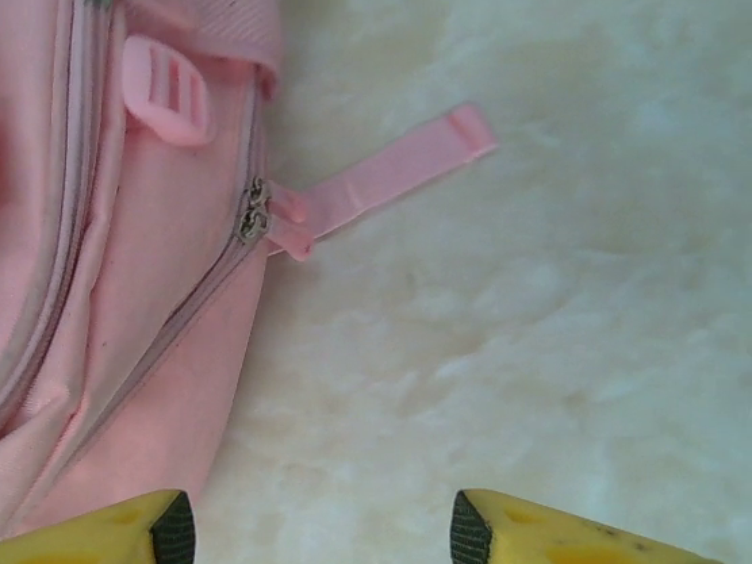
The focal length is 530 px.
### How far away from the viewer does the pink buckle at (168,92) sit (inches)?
6.4

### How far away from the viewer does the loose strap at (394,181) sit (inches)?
10.1

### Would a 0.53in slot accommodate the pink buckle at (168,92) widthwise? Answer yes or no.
no

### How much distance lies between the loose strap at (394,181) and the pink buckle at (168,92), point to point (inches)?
5.0

